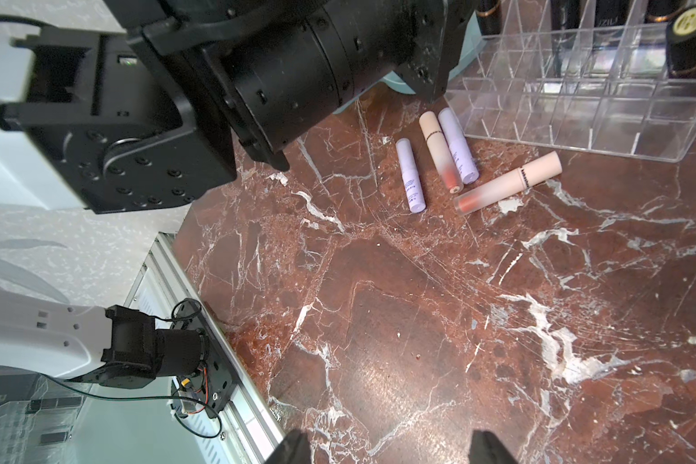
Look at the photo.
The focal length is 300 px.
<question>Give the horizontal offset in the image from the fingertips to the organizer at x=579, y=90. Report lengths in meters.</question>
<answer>Compared with the fingertips, the organizer at x=579, y=90 sits off to the side by 0.165 m right.</answer>
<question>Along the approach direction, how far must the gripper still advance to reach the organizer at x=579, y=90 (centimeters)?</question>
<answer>Looking down the gripper's axis, the fingertips are behind the organizer at x=579, y=90 by 24.0 cm.</answer>
